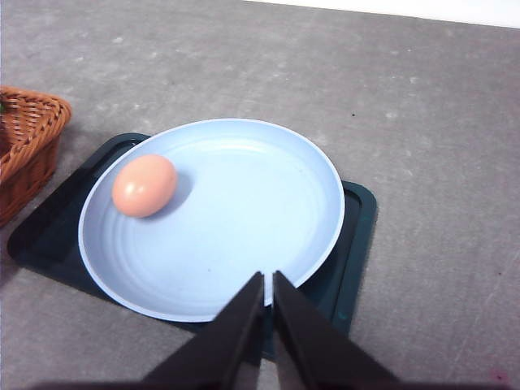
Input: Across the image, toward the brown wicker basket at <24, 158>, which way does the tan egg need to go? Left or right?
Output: left
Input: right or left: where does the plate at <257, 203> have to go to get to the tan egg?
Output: left
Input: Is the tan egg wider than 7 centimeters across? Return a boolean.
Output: false
